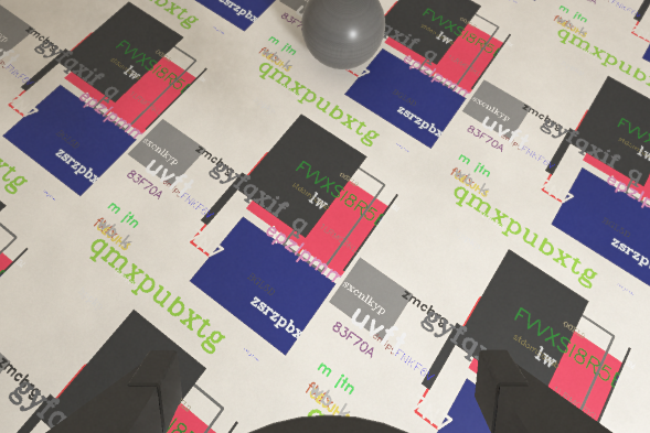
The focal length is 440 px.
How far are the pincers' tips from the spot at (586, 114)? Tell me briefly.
Around 28.0 centimeters, I'd say.
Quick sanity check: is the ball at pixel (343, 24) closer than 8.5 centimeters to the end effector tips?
No.
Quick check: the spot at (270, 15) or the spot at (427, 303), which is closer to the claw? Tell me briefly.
That's the spot at (427, 303).
